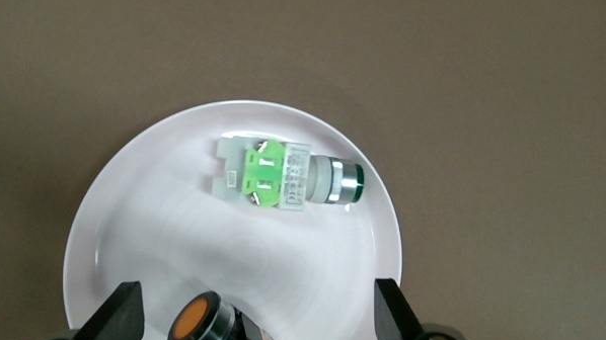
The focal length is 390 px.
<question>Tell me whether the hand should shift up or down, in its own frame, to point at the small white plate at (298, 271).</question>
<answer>down</answer>
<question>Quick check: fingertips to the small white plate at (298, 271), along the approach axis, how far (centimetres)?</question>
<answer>6.9 centimetres</answer>
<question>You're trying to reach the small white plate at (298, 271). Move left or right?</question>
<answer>right</answer>
